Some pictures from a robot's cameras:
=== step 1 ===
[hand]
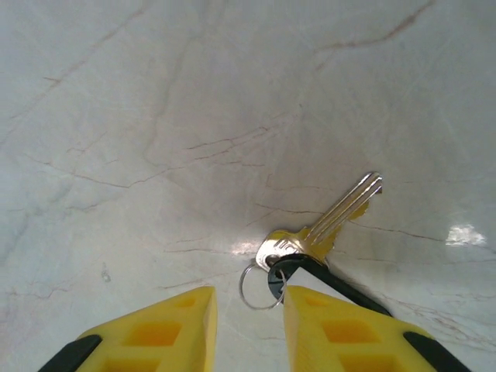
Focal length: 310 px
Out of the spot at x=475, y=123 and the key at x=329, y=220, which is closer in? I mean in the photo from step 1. spot at x=475, y=123
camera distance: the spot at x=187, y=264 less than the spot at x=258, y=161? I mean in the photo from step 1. No.
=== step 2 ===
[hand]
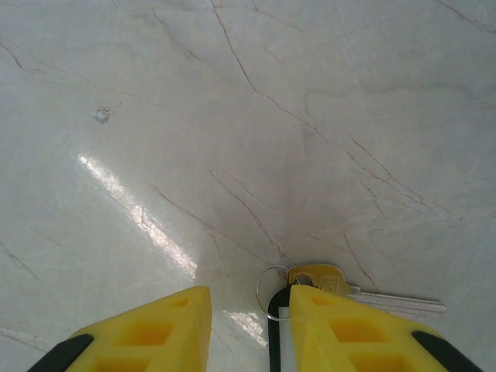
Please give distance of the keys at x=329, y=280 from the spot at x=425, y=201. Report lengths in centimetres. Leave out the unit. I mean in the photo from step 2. 4.1
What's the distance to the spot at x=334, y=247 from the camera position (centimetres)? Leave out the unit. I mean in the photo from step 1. 10.3
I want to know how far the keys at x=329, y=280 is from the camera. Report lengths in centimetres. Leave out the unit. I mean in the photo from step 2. 10.3
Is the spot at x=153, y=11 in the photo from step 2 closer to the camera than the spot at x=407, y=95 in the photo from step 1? No.
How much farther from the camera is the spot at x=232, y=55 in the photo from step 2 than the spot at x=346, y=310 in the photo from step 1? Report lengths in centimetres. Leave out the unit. 2.7
